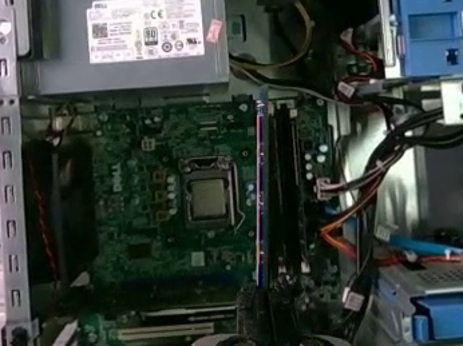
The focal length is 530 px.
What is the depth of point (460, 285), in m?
0.38
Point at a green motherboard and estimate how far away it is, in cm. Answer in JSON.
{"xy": [143, 177], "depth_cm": 49.5}
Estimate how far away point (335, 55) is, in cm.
50.7
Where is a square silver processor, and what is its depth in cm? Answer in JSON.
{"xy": [206, 199], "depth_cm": 49.1}
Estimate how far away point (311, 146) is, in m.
0.49
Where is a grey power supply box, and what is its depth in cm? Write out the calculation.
Pixel: (130, 42)
Edge pixels: (35, 36), (223, 25)
Size in the image = sqrt((223 - 35)^2 + (36 - 25)^2) = 188 px
Actual size: about 12.6 cm
Depth = focal length * actual size / size in the image = 530 * 12.6 / 188 = 35.5 cm
